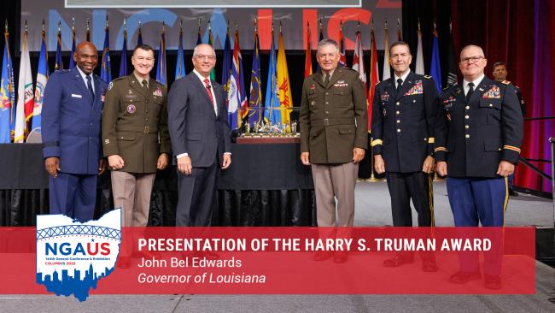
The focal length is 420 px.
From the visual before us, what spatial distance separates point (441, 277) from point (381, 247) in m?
0.68

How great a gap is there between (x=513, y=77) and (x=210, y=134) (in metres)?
5.34

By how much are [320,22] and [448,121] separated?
5.45m

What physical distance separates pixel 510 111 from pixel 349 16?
587cm

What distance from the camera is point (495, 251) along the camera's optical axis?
6.35ft

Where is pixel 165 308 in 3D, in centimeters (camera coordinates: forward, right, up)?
(168, -45, -61)

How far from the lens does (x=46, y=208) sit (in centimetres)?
271

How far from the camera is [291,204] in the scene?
2.76m

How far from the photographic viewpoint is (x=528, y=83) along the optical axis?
5688 mm

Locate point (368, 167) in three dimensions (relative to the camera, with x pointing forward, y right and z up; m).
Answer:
(8.05, 1.76, -0.21)

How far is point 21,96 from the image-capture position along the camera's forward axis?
22.4ft

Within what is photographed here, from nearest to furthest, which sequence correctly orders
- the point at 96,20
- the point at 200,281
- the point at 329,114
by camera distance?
the point at 200,281 → the point at 329,114 → the point at 96,20

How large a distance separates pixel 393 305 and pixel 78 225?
1.39 meters

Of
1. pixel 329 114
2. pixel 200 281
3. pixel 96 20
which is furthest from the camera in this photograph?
pixel 96 20

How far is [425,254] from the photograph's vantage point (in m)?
2.24

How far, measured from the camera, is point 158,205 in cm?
275

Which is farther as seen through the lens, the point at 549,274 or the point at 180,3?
the point at 180,3

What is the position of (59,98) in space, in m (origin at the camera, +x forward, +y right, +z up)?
(2.26, -1.19, 0.31)

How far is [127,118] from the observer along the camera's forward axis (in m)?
2.31

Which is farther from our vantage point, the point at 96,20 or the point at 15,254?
the point at 96,20

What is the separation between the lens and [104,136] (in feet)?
7.38

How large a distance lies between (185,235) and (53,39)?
6.50 meters

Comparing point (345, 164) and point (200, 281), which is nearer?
point (200, 281)
